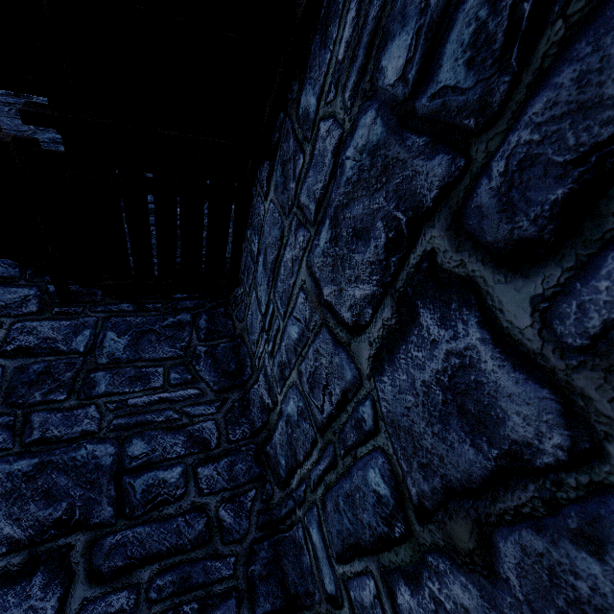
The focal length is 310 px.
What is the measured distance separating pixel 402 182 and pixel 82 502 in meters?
3.68

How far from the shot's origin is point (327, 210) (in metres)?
1.88

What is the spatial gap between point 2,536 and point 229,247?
4006 millimetres

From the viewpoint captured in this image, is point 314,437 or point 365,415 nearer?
point 365,415

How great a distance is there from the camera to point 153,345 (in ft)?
13.3

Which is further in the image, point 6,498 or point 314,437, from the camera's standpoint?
point 6,498

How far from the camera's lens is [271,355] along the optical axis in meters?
3.14

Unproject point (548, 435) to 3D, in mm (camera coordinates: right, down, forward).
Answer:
(639, 339, 813)

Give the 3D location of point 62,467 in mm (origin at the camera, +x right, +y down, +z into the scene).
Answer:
(-2328, 1532, 2928)

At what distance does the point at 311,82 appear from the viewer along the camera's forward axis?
2.01 m

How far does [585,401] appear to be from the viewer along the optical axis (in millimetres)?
735

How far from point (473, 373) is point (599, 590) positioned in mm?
553

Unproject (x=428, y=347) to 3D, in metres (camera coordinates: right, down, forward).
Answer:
(0.47, 0.16, 1.18)

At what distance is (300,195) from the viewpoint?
7.39 ft

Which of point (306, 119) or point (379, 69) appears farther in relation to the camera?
point (306, 119)

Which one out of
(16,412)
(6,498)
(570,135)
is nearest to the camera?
(570,135)

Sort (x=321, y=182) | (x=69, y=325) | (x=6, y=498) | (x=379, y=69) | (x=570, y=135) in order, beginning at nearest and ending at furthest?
(x=570, y=135) < (x=379, y=69) < (x=321, y=182) < (x=6, y=498) < (x=69, y=325)

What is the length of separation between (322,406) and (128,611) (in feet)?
7.63

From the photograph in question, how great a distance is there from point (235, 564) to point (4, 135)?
440 centimetres

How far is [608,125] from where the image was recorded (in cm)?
68

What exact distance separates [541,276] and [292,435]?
2.32 metres

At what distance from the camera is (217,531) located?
291cm

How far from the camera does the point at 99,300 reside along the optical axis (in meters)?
4.32
